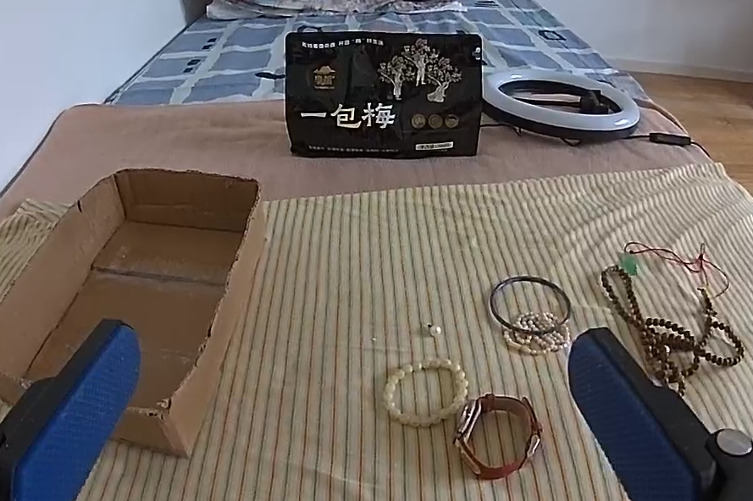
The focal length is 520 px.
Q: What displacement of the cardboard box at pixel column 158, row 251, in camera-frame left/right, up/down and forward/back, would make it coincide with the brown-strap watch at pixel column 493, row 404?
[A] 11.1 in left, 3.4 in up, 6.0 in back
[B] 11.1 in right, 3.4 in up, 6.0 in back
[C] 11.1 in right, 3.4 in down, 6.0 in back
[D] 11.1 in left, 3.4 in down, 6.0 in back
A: C
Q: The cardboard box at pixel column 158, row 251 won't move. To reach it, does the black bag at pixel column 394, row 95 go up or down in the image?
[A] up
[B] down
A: B
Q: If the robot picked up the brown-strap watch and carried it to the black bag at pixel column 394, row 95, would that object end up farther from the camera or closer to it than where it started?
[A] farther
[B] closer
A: A
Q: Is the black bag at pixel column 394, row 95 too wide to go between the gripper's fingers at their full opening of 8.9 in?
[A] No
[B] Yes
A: A
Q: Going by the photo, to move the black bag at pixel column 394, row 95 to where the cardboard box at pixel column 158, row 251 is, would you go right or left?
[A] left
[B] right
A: A
